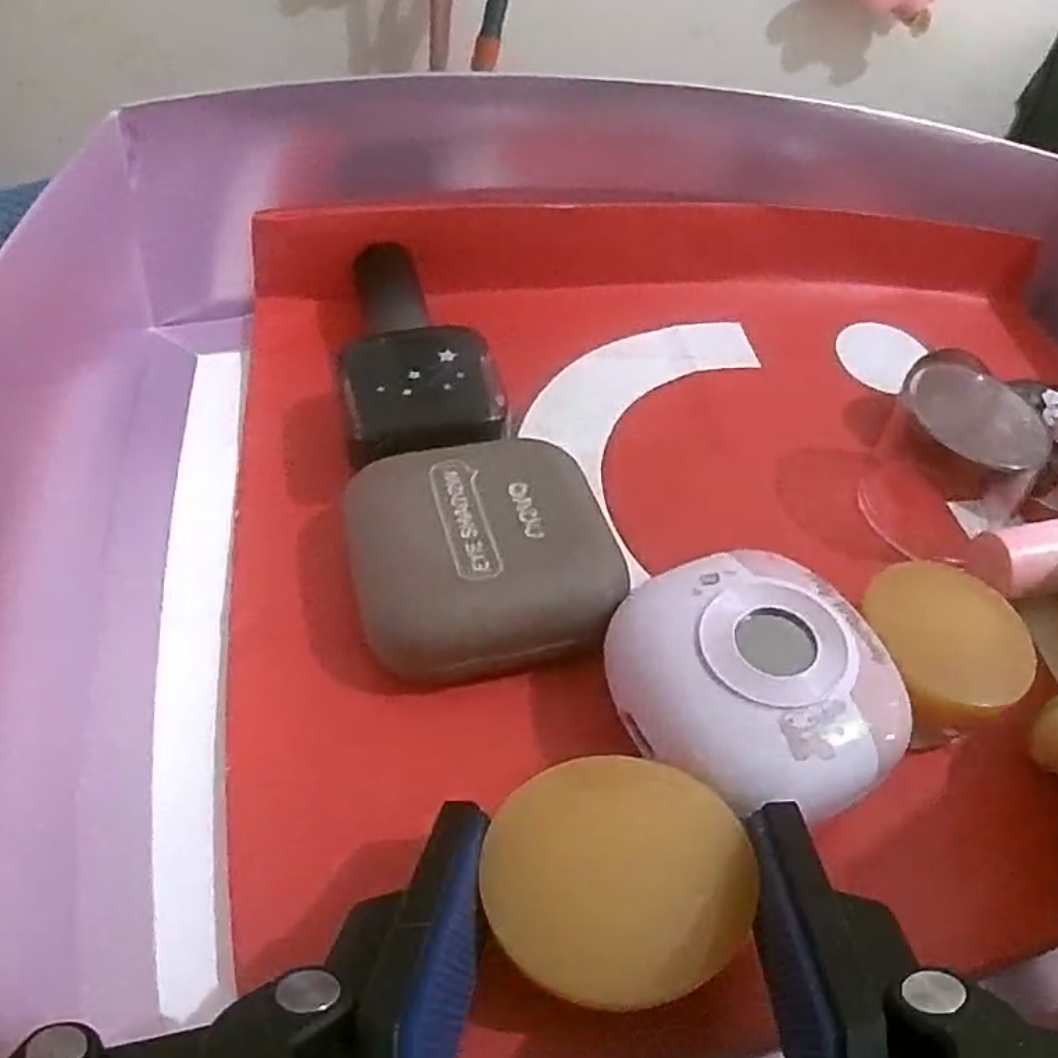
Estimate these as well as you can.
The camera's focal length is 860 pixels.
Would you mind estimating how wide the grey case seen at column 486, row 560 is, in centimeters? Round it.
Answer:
Roughly 5 centimeters
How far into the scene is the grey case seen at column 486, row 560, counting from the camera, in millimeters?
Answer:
Roughly 148 millimeters
